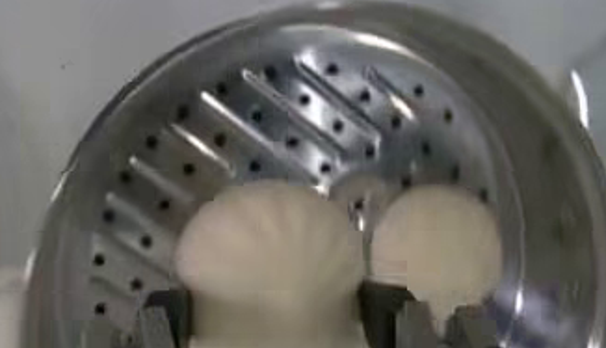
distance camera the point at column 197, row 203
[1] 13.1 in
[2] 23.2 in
1
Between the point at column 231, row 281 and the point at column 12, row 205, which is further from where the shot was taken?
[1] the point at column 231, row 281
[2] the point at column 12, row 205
2
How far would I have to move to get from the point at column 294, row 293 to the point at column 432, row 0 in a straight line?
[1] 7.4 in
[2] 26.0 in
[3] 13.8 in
3
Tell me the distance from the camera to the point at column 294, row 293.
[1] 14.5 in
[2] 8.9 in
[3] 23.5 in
2
